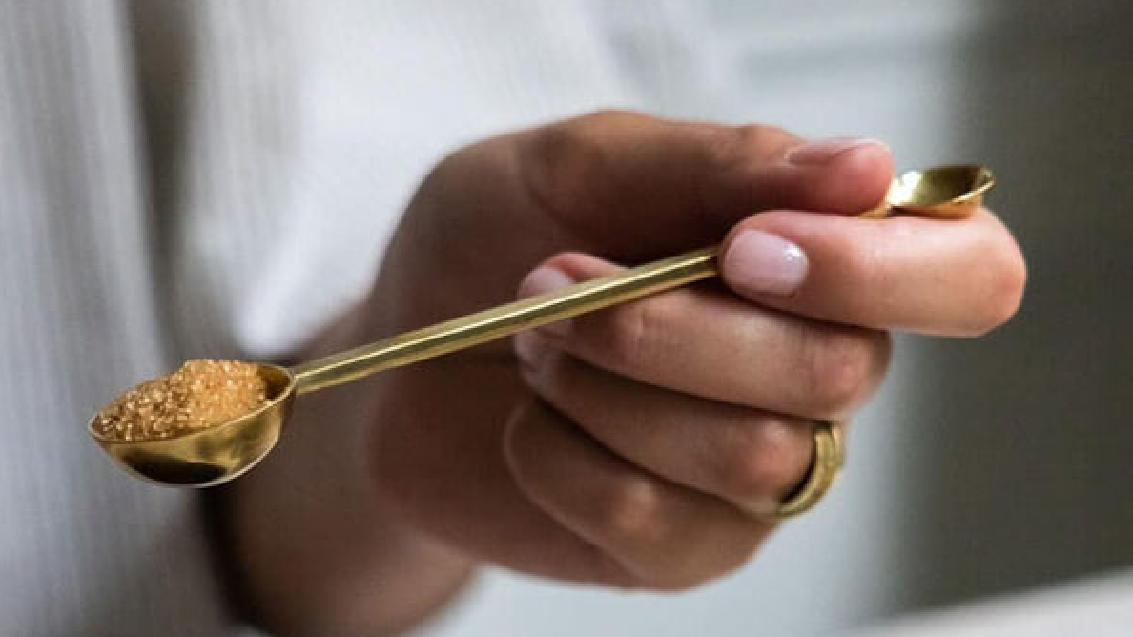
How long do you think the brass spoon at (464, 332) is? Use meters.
0.136
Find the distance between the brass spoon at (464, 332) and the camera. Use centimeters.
43.7
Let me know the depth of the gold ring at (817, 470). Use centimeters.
50.3
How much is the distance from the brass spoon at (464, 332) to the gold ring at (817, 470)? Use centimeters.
9.1
